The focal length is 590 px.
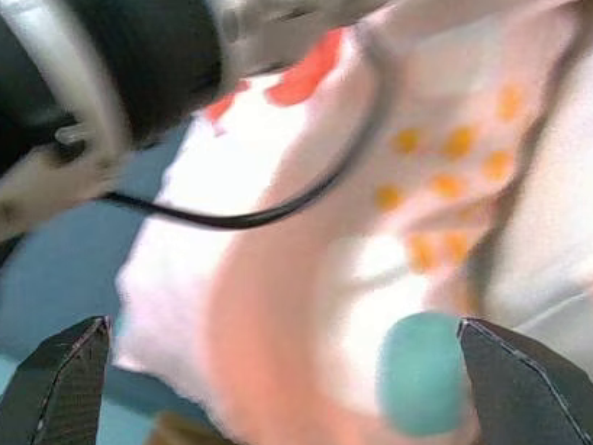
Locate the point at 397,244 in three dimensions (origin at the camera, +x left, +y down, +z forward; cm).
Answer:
(-3.9, 0.9, 23.3)

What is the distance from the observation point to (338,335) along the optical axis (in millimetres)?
226

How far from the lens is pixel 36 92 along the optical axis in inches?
4.99

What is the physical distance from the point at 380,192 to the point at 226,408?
4.30 inches

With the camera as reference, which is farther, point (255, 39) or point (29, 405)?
point (255, 39)

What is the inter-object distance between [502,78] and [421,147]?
0.047 metres

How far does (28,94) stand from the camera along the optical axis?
0.412 ft

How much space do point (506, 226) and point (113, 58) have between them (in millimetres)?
183

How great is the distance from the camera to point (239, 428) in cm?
24.1

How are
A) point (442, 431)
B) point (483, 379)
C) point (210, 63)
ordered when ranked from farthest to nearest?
point (442, 431) > point (210, 63) > point (483, 379)

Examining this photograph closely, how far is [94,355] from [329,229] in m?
0.151

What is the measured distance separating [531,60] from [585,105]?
0.029m

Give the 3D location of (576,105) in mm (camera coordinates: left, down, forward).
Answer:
(-118, -50, 266)

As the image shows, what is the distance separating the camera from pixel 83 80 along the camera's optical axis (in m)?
0.133

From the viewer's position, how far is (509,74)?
0.261 metres

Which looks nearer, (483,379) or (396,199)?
(483,379)

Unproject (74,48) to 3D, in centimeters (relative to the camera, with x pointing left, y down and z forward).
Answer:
(5.1, -4.0, 13.1)

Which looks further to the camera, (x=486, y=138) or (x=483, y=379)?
(x=486, y=138)

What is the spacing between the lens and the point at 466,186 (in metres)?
0.248

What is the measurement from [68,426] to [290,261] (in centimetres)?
15.7

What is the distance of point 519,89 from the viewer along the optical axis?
0.861 feet

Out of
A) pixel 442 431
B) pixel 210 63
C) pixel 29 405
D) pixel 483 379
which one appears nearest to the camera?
pixel 29 405

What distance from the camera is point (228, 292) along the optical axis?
227 mm
